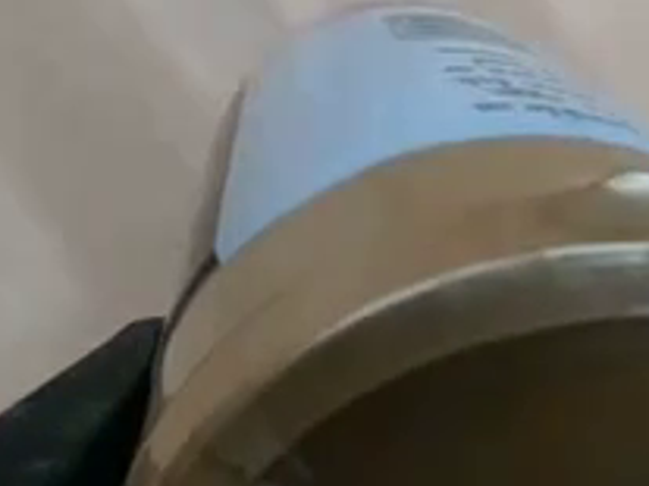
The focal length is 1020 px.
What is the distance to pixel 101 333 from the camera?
26.3 cm

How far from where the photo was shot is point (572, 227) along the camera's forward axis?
60 mm

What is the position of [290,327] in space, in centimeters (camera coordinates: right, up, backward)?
(-0.2, -0.5, -6.4)

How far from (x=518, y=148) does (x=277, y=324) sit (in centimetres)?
2.3

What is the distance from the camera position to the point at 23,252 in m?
0.26

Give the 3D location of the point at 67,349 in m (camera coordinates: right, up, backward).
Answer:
(-0.065, -0.027, -0.263)

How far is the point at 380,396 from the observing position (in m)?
0.06

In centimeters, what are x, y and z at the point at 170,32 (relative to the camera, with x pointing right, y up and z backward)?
(-3.9, 5.4, -26.4)

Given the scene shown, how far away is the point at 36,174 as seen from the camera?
0.26 meters

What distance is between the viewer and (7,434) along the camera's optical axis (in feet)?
0.26

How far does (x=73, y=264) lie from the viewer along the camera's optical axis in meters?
0.26

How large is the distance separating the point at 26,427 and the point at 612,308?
4.7 centimetres

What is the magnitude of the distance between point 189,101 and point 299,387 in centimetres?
21.1

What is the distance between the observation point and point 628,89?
27.2 cm

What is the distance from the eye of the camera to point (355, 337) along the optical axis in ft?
0.20

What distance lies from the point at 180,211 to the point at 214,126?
23 mm
